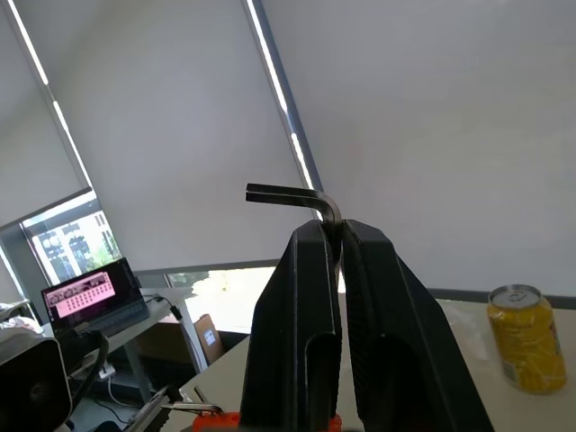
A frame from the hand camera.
How long is it, the yellow can @ 519,337 (millimeters)? Return JSON.
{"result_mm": 112}
What's the depth of the yellow can @ 519,337 in this frame (millimeters)? Return JSON.
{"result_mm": 365}
